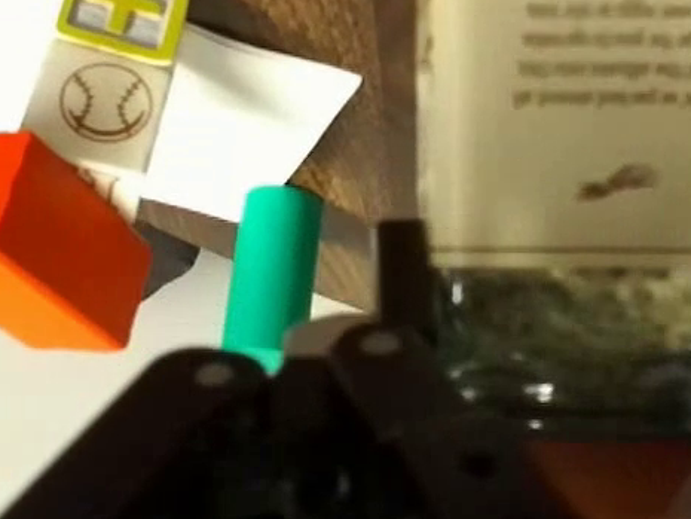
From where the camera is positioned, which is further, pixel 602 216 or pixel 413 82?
pixel 413 82

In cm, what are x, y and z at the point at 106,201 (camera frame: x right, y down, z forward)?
(-5.7, -1.4, 26.3)

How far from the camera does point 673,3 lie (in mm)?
137

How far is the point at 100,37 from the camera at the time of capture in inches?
10.19

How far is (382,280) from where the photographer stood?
0.14m

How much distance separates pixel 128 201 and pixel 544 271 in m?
0.15

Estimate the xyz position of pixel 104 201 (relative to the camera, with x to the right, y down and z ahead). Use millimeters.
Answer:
(-58, -14, 263)

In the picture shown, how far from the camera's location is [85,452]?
0.11 m

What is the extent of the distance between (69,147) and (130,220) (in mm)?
31

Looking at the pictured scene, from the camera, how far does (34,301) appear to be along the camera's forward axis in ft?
0.82

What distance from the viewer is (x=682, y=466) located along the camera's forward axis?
0.14m

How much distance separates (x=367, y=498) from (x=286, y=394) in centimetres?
1.6

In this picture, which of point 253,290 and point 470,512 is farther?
point 253,290

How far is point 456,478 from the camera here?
0.313 ft

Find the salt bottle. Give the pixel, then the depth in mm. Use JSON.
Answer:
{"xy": [584, 20], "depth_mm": 138}

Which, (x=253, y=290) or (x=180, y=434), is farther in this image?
(x=253, y=290)

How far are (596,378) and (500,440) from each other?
0.144 ft

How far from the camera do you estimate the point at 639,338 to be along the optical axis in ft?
0.46
